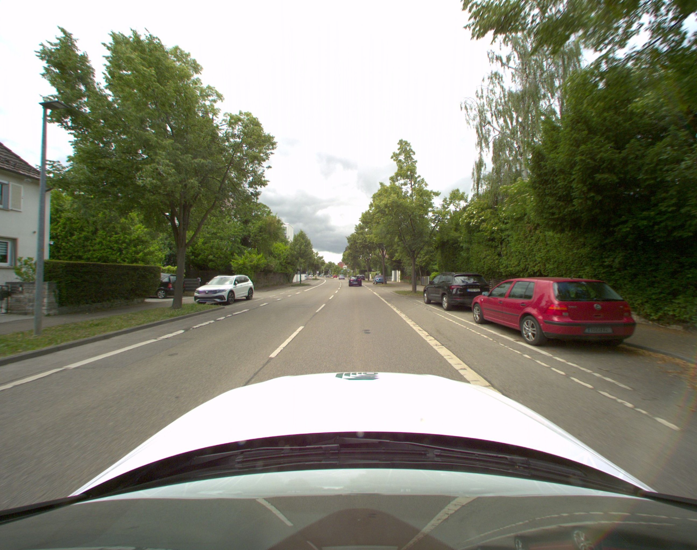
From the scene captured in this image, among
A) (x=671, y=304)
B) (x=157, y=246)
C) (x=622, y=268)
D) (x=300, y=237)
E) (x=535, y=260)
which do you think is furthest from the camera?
(x=300, y=237)

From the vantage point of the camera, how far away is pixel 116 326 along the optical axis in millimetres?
7709

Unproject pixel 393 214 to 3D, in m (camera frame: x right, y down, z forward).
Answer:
(2.41, -3.48, 15.66)

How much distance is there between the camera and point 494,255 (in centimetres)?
1381

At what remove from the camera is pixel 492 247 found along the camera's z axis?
13961 millimetres

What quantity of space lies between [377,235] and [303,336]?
14.4 m

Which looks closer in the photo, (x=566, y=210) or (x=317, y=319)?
(x=566, y=210)

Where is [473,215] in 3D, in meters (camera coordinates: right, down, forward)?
(7.00, -3.33, 15.22)

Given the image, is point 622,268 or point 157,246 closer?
point 622,268

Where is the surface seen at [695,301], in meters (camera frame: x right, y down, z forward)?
(7.79, 0.63, 5.93)

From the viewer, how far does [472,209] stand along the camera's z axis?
50.3ft

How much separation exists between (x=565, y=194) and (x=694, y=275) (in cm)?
322

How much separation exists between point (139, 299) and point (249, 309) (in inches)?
232

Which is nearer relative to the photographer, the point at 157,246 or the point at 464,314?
the point at 464,314

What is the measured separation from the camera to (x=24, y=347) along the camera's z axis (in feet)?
18.0

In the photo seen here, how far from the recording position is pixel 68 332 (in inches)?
283

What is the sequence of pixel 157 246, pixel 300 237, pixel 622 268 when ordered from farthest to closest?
1. pixel 300 237
2. pixel 157 246
3. pixel 622 268

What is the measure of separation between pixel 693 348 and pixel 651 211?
2.89 metres

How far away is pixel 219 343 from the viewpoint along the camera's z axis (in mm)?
6082

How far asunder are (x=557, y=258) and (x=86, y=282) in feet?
59.6

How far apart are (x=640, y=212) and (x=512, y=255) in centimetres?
690

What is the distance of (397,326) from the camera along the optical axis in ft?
25.9

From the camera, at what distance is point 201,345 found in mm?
5890
